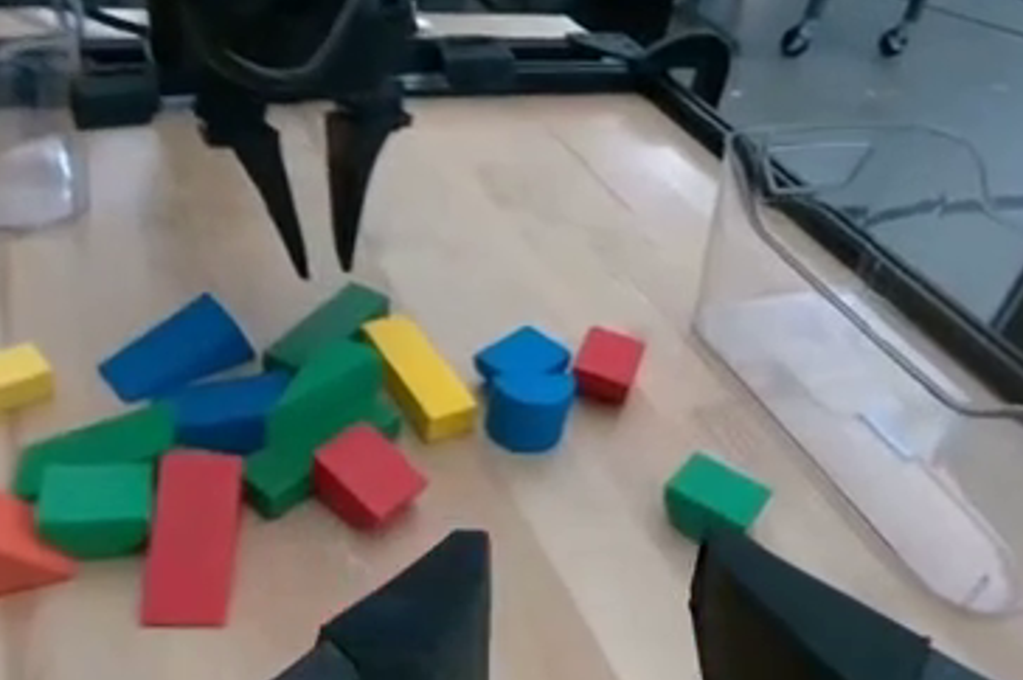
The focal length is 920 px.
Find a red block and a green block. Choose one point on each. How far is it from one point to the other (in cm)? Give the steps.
Red block: at (189, 569), depth ≈ 32.9 cm
Green block: at (96, 498), depth ≈ 33.3 cm
Difference across the image ≈ 4.3 cm
Depth difference = 33.3 - 32.9 = 0.4 cm
Distance = √(difference across the image² + depth difference²) = √(4.3² + 0.4²) = 4.3 cm
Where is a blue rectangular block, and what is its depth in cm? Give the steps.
Pixel: (195, 344)
Opposite edges: (112, 384), (235, 322)
Span in the image = √((235 - 112)² + (384 - 322)²) = 138 px
Actual span ≈ 6.1 cm
Distance from the camera = focal length × actual span / span in the image = 920 × 6.1 / 138 = 40.7 cm
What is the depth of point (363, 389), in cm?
40.7
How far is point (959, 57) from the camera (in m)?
3.690
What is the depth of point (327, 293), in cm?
48.9
